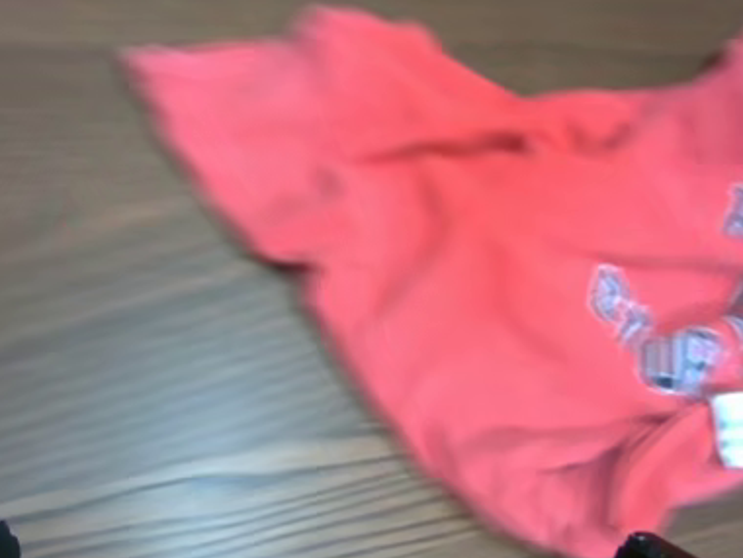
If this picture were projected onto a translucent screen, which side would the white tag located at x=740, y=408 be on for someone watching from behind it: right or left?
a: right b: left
b
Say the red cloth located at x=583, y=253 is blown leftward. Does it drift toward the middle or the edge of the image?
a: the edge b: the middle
b
